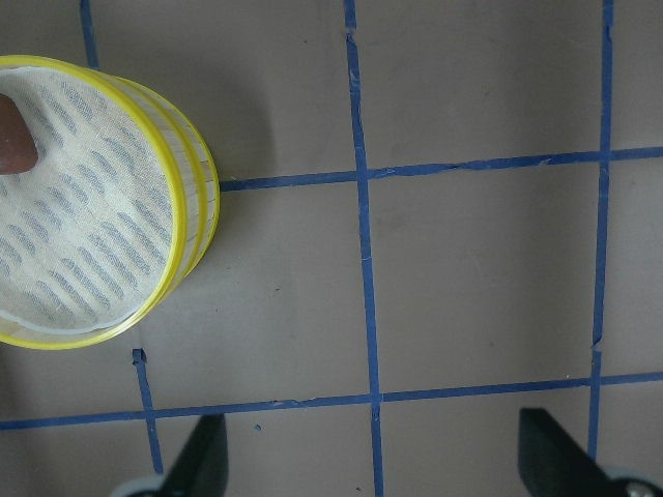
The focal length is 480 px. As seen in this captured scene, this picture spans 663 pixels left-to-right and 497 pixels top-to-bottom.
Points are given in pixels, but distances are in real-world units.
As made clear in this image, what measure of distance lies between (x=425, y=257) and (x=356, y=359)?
131 millimetres

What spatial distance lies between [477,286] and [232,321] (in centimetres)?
25.5

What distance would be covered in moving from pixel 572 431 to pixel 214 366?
39.7 cm

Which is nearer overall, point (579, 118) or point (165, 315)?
point (579, 118)

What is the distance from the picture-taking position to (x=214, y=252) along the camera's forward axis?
1.596ft

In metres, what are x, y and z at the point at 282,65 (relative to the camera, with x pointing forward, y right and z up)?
(0.450, -0.048, 0.171)

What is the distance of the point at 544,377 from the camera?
51.6cm

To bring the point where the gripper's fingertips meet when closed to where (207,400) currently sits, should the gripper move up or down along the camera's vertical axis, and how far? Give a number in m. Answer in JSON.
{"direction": "down", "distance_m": 0.106}

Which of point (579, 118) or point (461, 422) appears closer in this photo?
point (579, 118)

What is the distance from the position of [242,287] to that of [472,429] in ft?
0.966

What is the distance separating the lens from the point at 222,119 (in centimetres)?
46.0

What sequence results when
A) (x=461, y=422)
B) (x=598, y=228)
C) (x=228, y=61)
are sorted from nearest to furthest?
(x=228, y=61)
(x=598, y=228)
(x=461, y=422)

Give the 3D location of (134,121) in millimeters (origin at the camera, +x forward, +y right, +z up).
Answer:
(348, -144, 92)

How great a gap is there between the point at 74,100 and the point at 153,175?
8.2 centimetres

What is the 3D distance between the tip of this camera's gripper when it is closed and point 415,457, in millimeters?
421

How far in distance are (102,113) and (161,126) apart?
5.5 centimetres

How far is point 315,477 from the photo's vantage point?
1.771ft

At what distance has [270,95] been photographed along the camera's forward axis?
0.455 meters

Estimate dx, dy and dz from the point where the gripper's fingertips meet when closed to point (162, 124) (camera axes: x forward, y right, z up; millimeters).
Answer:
(213, -145, 154)

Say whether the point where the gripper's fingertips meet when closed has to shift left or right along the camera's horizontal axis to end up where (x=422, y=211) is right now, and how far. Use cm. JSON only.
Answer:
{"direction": "right", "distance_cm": 7.6}

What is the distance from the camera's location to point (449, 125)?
0.457 meters

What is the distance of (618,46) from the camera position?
44.3cm

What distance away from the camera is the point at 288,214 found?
18.84 inches

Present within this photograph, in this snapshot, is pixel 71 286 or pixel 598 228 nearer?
pixel 71 286

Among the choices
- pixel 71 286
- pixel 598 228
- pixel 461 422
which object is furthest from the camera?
pixel 461 422

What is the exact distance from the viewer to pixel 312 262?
1.604 ft

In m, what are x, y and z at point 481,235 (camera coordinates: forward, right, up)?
(0.481, 0.147, 0.013)
